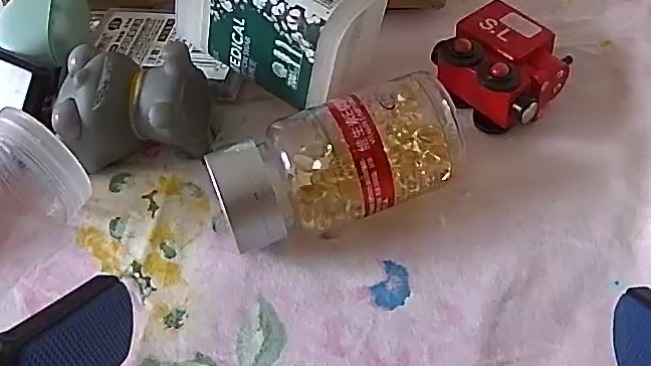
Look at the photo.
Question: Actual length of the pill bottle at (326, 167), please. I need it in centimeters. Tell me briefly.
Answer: Looks like 9.2 cm.

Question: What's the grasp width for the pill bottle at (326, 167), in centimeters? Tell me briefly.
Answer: roughly 4.3 cm

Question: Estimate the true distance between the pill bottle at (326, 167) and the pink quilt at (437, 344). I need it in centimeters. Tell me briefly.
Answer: 7.4 cm or so.

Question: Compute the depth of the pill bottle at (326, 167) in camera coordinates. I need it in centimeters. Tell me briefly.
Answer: 26.5 cm.

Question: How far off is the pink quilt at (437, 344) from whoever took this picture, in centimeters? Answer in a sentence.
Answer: It's 25.6 cm away.

